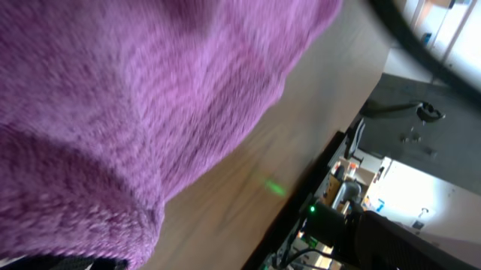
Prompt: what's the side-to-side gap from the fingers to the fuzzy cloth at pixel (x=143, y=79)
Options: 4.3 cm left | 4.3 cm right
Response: 4.3 cm left

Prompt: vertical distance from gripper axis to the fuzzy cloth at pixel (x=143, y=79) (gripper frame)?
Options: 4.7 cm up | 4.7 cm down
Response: 4.7 cm up

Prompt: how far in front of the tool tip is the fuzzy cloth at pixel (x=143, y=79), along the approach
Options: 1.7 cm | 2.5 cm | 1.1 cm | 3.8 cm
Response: 3.8 cm

